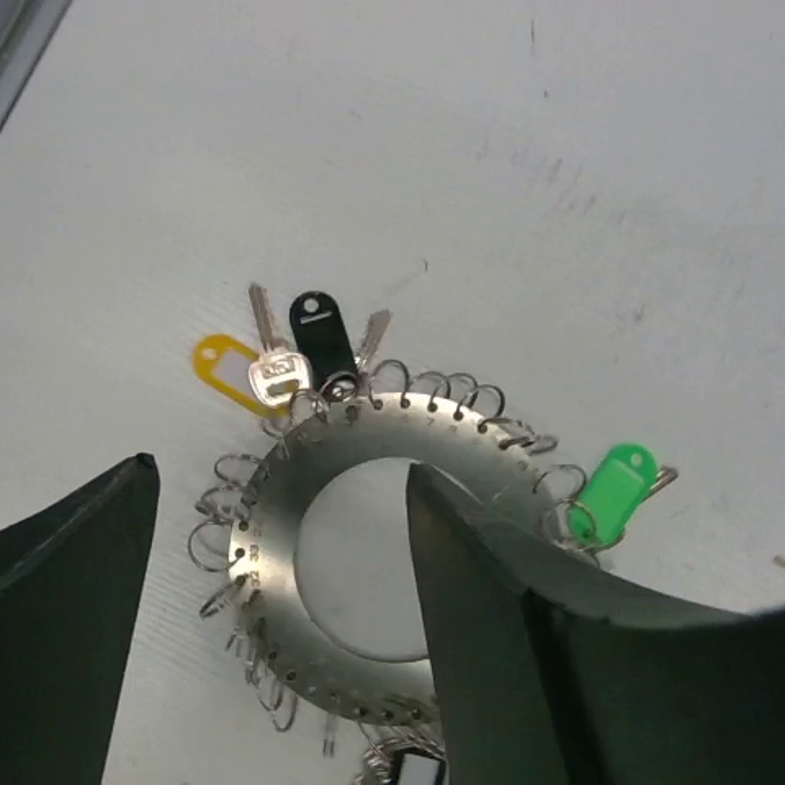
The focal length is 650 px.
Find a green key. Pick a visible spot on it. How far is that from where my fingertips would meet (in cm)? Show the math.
Where the fingertips would meet: at (277, 474), depth: about 14.9 cm
Green key: at (620, 483), depth: about 27.4 cm
Ahead = object depth - fingertip depth = 27.4 - 14.9 = 12.5 cm
Right of the fingertips: about 14.3 cm
Down from the fingertips: about 1.9 cm
Distance = sqrt(ahead^2 + right^2 + down^2) = sqrt(12.5^2 + 14.3^2 + 1.9^2) = 19.1 cm
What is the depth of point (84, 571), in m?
0.104
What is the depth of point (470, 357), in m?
0.278
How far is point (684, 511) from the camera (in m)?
0.275
